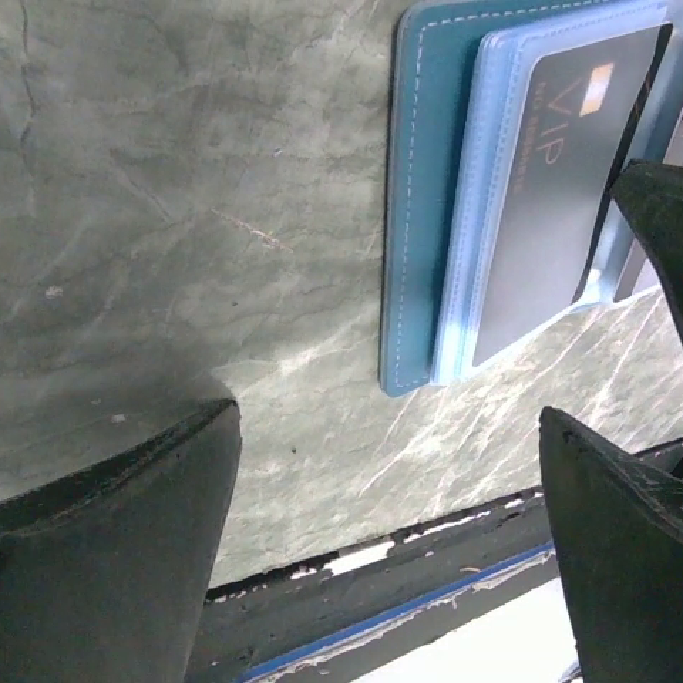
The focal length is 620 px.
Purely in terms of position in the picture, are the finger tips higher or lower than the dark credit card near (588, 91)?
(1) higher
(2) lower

2

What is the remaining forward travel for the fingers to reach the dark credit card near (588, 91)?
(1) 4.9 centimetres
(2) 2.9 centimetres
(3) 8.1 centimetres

1

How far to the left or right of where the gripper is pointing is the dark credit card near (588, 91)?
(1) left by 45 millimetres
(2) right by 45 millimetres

2

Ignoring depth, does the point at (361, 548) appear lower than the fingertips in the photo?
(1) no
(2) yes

2

